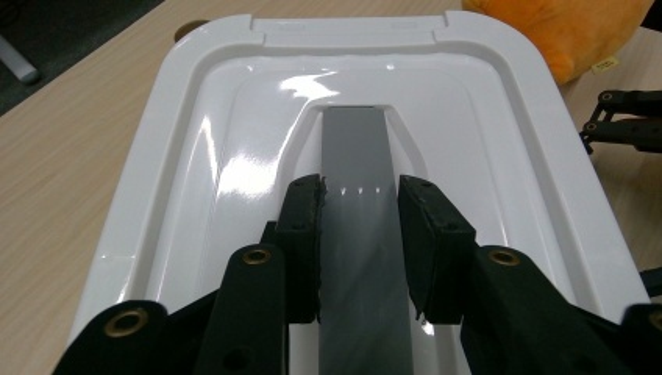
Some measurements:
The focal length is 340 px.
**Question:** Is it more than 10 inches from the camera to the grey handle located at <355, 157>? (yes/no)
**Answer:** No.

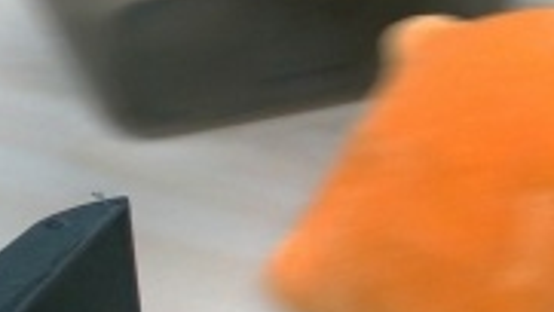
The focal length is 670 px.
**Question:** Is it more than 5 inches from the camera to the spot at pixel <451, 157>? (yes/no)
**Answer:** Yes.

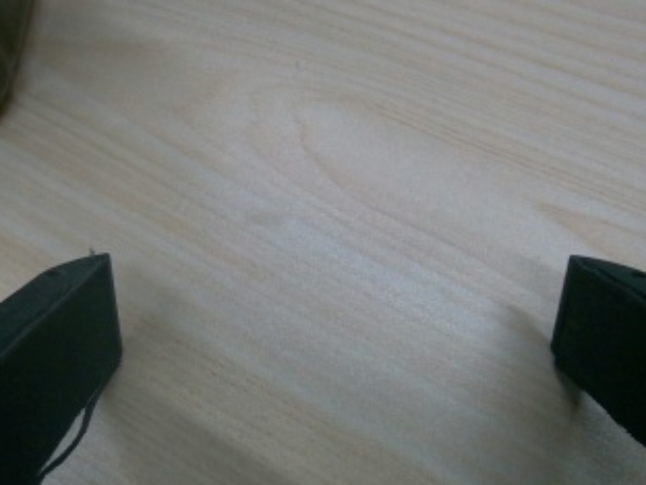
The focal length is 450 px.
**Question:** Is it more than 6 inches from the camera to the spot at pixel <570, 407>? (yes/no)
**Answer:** No.

